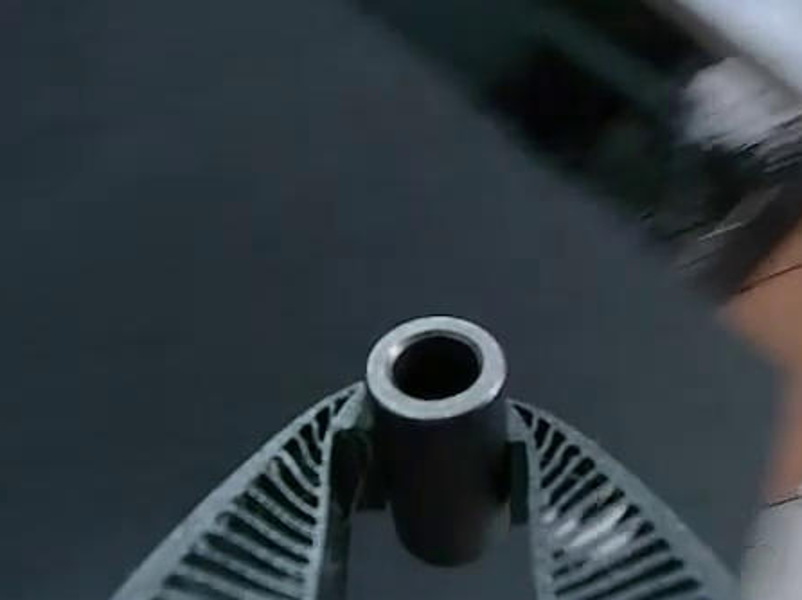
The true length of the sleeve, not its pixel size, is 4.0 cm.
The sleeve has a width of 2.0 cm.
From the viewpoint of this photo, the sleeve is 11.5 cm away.
